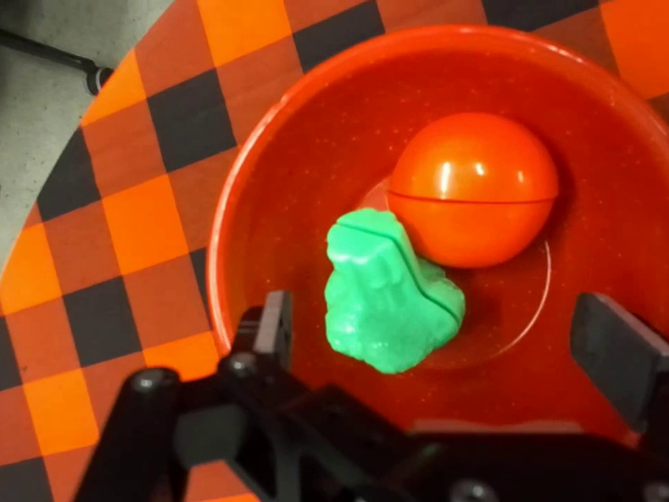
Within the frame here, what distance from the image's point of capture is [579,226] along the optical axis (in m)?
0.194

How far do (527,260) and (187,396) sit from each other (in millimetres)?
150

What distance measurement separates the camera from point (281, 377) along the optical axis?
0.362ft

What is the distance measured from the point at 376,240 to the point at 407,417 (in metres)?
0.074

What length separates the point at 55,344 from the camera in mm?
279

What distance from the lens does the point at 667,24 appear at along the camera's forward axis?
0.638ft

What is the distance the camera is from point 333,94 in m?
0.181

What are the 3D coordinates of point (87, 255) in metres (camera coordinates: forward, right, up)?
(0.271, -0.131, -0.002)

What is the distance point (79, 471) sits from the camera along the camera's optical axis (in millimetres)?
278

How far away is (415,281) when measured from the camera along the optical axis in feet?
0.588

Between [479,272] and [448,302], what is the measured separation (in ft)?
0.124

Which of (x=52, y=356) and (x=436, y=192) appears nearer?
(x=436, y=192)

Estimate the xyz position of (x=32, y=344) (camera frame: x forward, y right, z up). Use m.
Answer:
(0.284, -0.168, -0.052)

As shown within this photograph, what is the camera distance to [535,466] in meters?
0.088

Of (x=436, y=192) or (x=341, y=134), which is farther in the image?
(x=341, y=134)

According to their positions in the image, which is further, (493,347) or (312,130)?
(493,347)

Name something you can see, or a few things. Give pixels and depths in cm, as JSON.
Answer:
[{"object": "tomato", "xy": [472, 185], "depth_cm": 17.1}, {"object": "red bowl", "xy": [632, 223], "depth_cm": 17.6}, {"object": "broccoli", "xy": [389, 303], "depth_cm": 17.7}]

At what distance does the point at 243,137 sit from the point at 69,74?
1.036 m
